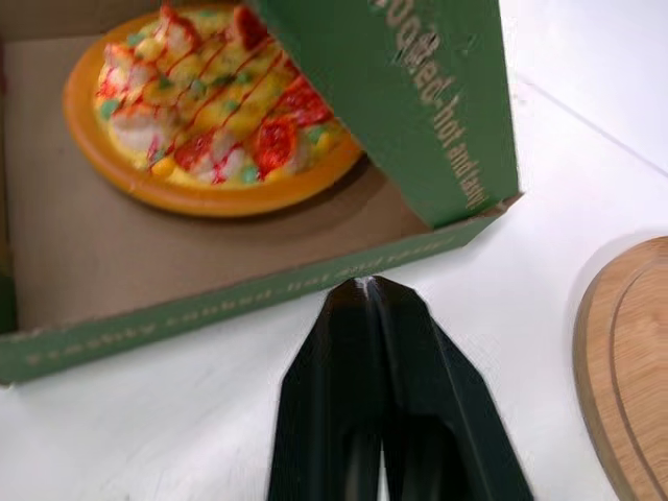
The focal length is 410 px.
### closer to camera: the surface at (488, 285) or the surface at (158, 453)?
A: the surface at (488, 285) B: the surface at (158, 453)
B

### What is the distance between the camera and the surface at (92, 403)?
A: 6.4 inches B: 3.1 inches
A

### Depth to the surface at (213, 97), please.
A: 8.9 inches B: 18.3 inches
A

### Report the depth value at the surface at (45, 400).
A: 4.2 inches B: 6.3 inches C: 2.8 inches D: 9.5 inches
B

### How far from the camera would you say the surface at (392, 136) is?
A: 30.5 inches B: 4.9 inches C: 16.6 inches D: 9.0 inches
B

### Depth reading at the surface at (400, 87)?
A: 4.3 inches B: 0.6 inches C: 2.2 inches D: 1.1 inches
A

